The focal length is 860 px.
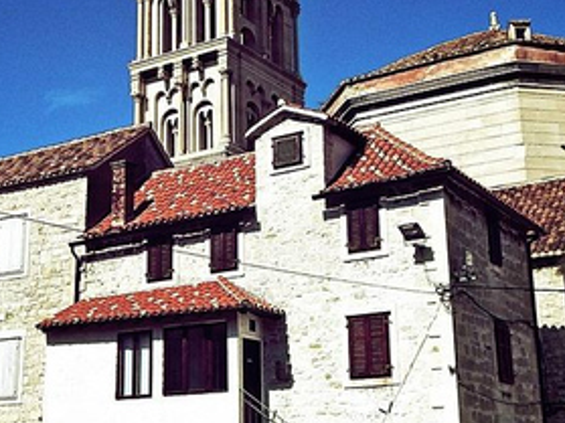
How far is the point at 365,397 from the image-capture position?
68.4 feet

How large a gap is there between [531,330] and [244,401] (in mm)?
8796

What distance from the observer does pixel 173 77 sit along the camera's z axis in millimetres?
60148

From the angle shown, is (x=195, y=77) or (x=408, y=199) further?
(x=195, y=77)

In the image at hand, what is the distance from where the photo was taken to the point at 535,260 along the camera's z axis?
25653 mm

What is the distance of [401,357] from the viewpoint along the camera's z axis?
20.6 meters

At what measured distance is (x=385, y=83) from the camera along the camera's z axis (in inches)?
1419

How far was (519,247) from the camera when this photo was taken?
25006 millimetres

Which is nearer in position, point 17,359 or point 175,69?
point 17,359

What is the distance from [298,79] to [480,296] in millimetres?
46069

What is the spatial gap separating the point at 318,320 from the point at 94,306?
6660 mm

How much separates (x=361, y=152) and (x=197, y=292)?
5.90 metres

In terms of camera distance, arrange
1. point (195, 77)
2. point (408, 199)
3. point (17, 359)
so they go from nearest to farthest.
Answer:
point (408, 199)
point (17, 359)
point (195, 77)

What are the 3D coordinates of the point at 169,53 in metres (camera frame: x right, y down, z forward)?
(-7.99, -10.98, 60.52)

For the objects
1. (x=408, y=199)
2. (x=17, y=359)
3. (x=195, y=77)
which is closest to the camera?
(x=408, y=199)

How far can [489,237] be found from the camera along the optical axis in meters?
23.2

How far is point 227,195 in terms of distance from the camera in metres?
25.4

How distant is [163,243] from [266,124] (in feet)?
15.6

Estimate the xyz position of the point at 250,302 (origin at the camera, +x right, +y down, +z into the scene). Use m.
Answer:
(-0.84, 2.32, 21.81)

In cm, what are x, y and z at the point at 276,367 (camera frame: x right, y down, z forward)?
(-18, 406, 2229)

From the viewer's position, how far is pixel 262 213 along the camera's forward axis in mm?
23810

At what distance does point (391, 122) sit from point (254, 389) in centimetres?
1680
